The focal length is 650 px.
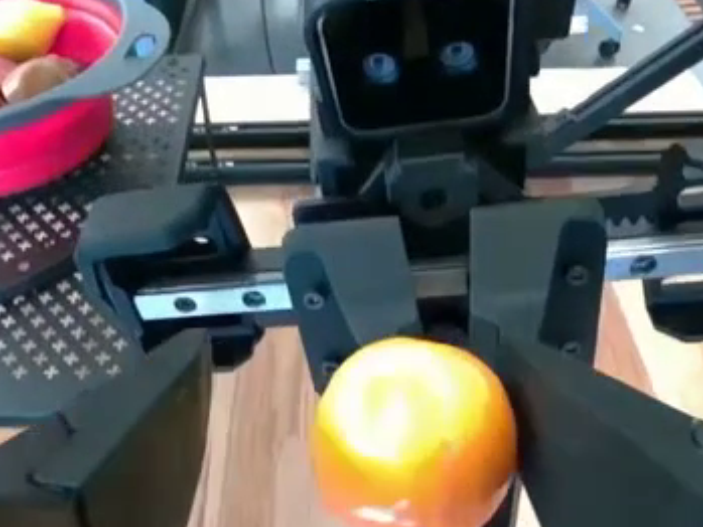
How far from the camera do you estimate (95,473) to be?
0.061 m

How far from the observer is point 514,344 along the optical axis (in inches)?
4.09

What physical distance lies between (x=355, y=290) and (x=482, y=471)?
6.5cm

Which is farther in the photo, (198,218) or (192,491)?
(198,218)

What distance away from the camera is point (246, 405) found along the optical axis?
0.462 meters

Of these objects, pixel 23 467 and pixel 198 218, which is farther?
pixel 198 218

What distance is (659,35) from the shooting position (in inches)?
103.72

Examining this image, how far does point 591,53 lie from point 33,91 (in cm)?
251.2

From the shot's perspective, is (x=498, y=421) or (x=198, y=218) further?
(x=198, y=218)

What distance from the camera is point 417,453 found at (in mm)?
89

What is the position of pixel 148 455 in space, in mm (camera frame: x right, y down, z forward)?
(-23, 22, 72)

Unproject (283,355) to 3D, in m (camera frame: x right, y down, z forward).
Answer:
(-0.053, 0.069, 0.492)

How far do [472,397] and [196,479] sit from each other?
41mm

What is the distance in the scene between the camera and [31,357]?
0.321m

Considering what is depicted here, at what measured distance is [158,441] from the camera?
7.5 cm

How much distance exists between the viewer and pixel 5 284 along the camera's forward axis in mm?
343

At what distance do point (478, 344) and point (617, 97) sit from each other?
0.502 metres
